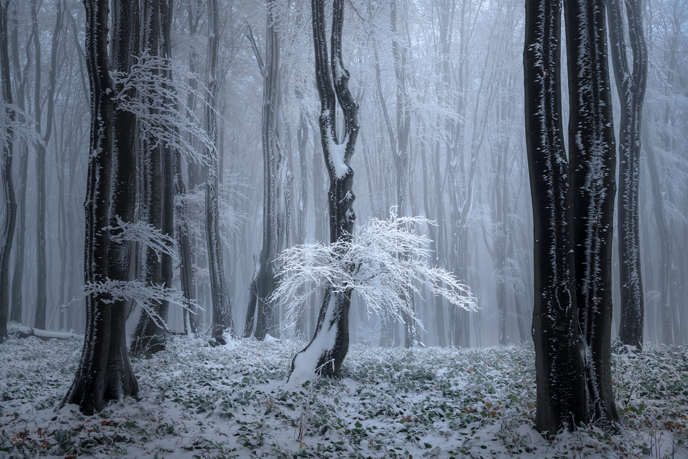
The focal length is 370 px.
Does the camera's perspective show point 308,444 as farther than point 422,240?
No

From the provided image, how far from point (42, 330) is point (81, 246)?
17550 millimetres

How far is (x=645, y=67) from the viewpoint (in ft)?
29.9

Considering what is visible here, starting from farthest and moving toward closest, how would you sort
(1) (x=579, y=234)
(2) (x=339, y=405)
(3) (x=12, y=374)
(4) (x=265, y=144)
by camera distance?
(4) (x=265, y=144) → (3) (x=12, y=374) → (2) (x=339, y=405) → (1) (x=579, y=234)

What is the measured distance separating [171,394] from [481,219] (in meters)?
19.4

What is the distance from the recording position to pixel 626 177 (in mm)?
8305

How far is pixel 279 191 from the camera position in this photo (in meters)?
13.6

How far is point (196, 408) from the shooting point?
539 centimetres

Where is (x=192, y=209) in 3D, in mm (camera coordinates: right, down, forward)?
(-5574, -730, 13836)

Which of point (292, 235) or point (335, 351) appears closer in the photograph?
point (335, 351)

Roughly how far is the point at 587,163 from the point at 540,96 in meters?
1.00

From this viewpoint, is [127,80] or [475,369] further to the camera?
[475,369]

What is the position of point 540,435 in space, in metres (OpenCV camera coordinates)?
(2.14, 2.25, 4.09)

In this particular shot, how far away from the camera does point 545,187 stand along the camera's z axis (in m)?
4.19

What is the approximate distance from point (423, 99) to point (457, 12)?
777 cm

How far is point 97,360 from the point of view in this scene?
190 inches

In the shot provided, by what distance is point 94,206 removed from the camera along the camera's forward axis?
4953mm

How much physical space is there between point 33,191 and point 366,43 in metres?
35.1

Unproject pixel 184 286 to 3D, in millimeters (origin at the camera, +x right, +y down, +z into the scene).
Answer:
(-5141, 1825, 12117)

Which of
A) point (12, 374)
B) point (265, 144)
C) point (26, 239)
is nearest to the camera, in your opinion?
point (12, 374)

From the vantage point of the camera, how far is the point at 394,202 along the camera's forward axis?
69.7ft

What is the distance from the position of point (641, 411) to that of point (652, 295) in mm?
18146

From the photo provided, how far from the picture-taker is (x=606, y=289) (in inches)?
168
